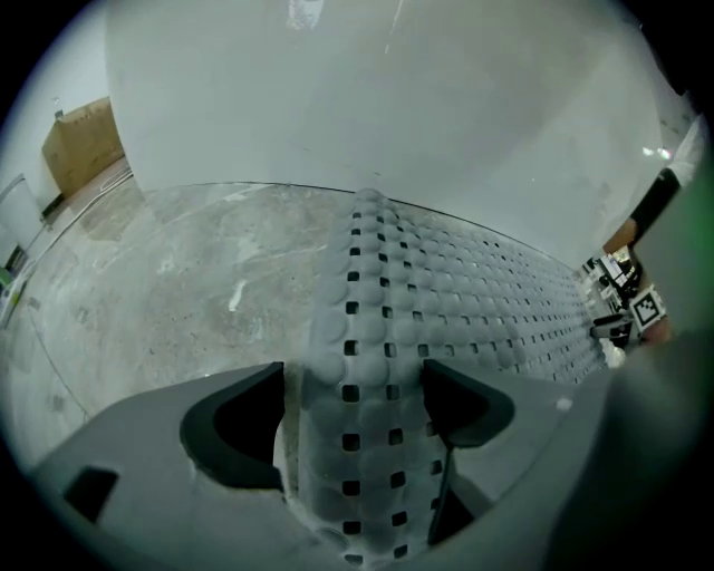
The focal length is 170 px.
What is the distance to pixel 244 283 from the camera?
0.410 ft

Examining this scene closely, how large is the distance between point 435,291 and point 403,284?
0.032 metres

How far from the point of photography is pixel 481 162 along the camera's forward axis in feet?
0.611

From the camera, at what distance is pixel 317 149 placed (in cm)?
19.0

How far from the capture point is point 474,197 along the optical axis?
0.231m

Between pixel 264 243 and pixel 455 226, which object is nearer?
pixel 264 243

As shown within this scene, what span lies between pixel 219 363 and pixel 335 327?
85 millimetres

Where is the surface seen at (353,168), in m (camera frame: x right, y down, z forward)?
(-0.004, -0.160, 0.212)

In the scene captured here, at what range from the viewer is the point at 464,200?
237mm

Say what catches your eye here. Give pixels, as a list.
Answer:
- white wall (391,100)

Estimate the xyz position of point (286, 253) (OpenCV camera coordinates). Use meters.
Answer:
(-0.066, -0.027, 0.151)

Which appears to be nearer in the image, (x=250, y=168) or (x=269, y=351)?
(x=269, y=351)

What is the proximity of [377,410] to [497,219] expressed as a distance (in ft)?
1.200

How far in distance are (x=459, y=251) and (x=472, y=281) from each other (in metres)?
0.042

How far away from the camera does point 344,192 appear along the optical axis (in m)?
0.237

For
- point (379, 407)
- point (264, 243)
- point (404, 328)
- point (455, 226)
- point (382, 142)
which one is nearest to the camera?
point (379, 407)

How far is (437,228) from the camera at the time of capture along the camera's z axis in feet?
0.728

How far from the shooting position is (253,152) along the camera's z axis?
18.2cm
